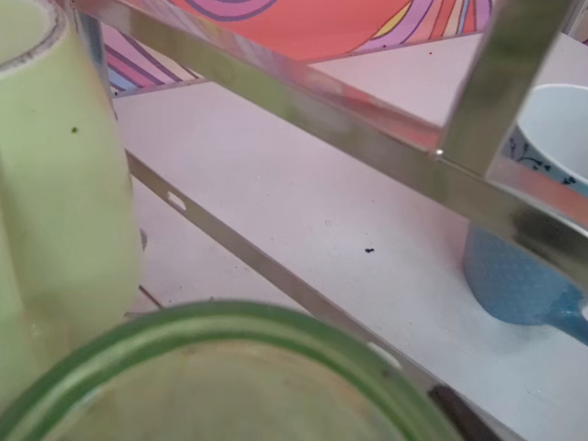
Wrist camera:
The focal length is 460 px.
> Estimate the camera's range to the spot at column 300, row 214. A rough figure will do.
31 cm
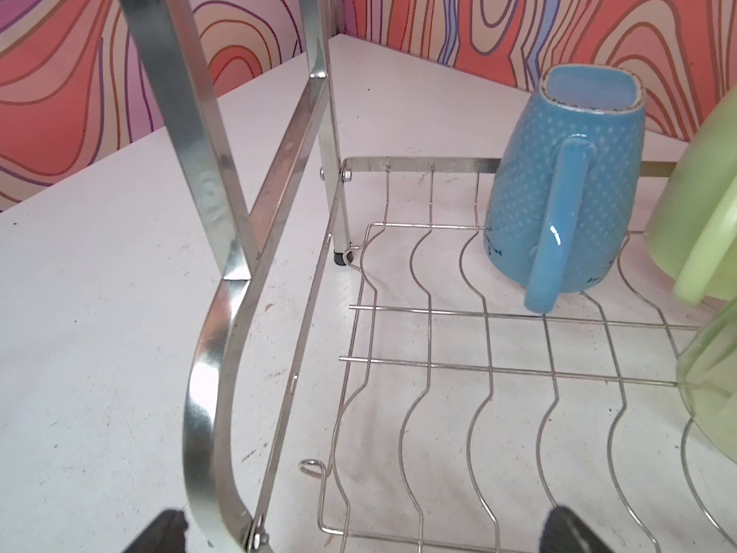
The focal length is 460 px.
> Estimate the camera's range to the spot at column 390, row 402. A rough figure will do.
30 cm
